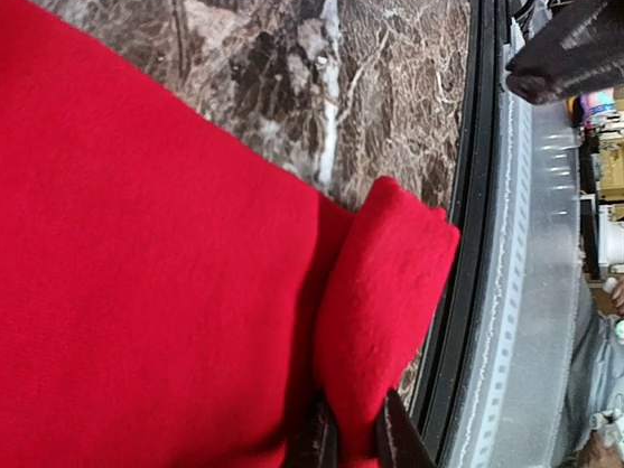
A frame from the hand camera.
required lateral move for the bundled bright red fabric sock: left
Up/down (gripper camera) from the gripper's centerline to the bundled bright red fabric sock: up
